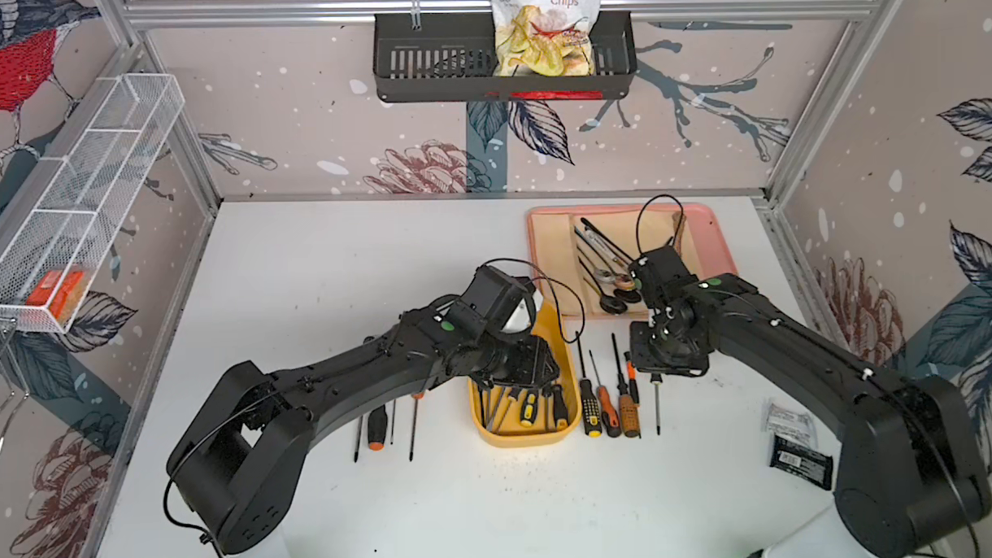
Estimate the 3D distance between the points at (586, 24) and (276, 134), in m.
0.626
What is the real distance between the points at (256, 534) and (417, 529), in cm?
40.6
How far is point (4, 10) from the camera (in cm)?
74.3
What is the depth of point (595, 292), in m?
1.072
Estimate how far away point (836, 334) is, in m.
1.074
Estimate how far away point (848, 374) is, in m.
0.504
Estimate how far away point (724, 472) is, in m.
0.853
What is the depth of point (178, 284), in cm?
115.1
